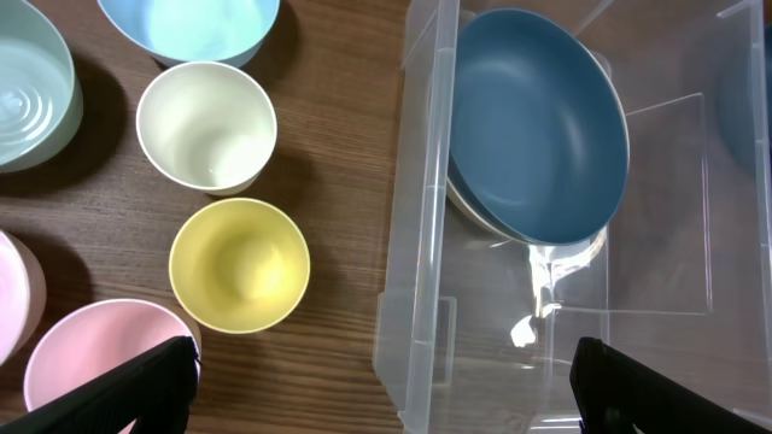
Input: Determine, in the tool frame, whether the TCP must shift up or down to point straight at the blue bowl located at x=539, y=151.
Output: To aim directly at the blue bowl located at x=539, y=151, the end effector must shift, in its own frame, down.
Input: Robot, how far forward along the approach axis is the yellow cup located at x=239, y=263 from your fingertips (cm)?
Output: The yellow cup located at x=239, y=263: 17.9 centimetres.
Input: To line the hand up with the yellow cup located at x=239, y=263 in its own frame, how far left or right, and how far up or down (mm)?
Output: Move the gripper 112 millimetres left and 89 millimetres down.
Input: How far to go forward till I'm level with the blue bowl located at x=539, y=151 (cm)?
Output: Roughly 29.1 centimetres ahead of the tips.
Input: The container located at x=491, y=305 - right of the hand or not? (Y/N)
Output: Y
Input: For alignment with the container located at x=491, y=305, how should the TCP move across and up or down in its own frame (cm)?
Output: Aligning the claw with the container located at x=491, y=305 in the end effector's frame takes 9.5 centimetres right and 15.6 centimetres down.
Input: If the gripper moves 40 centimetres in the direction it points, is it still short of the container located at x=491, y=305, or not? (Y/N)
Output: N
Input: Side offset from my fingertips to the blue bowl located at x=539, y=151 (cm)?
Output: It's 14.5 centimetres right.
